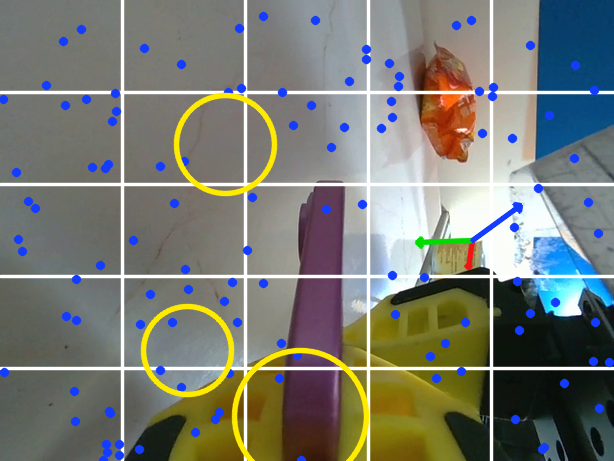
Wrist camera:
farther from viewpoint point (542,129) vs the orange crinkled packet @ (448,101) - Point (542,129).
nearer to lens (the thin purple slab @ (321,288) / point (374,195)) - The thin purple slab @ (321,288).
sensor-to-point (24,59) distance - 9.4 centimeters.
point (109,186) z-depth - 11.4 centimeters.
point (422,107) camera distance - 44.2 centimeters.
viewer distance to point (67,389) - 10.4 centimeters.
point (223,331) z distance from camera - 15.8 centimeters.
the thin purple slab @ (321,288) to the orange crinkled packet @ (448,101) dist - 41.4 centimeters.
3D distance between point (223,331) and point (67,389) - 6.3 centimeters.
